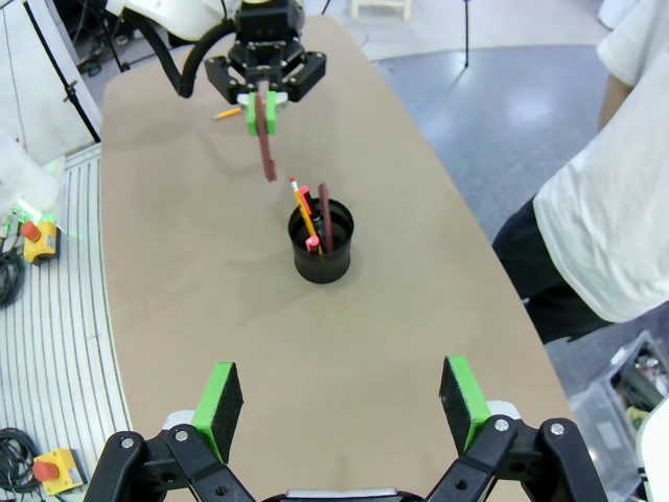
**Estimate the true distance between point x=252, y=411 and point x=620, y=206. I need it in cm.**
The distance is about 63.3 centimeters.

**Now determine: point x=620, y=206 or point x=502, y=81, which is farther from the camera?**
Point x=502, y=81 is the more distant one.

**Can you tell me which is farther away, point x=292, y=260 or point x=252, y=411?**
Point x=292, y=260 is further.

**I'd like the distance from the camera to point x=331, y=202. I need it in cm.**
48.8 centimeters.

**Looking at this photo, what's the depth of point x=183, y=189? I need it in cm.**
I'd estimate 61.1 centimeters.

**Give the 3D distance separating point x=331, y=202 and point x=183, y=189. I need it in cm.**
About 28.8 centimeters.

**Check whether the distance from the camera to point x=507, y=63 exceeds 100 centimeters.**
yes

